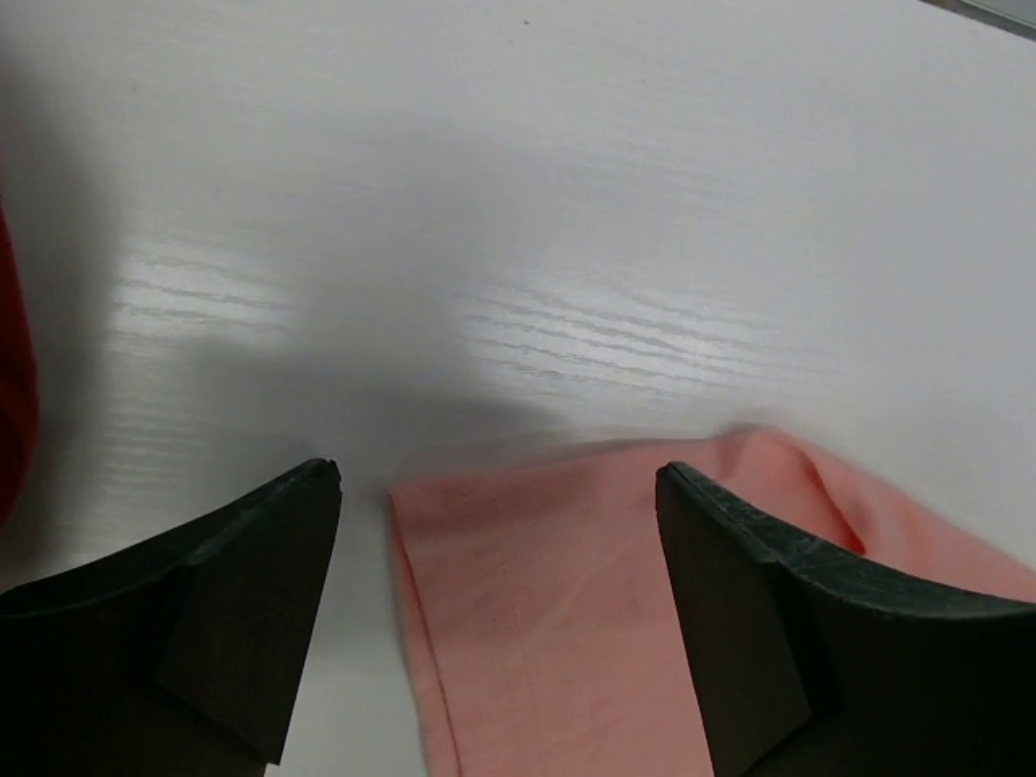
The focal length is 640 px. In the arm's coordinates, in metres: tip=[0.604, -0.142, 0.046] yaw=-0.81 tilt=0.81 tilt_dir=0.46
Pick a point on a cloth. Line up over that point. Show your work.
Cloth: at (547, 662)
Where the gripper would land: (478, 450)
Error right in the image ≈ 0.021 m
Error up in the image ≈ -0.065 m
Image right, in the arm's axes = (cos(yaw), sin(yaw)) = (cos(-0.81), sin(-0.81)) = (0.689, -0.724)
Image up, in the arm's axes = (-sin(yaw), cos(yaw)) = (0.724, 0.689)
Move = error right * image right + error up * image up = 0.021 * (0.689, -0.724) + (-0.065) * (0.724, 0.689) = (-0.033, -0.060) m
Goal = tip + move = (0.604, -0.142) + (-0.033, -0.060) = (0.571, -0.202) m
Length of the move = sqrt((-0.033)^2 + (-0.060)^2) = 0.068 m
Lined up before the move (within 0.02 m)? 0.068 >= 0.02, so no
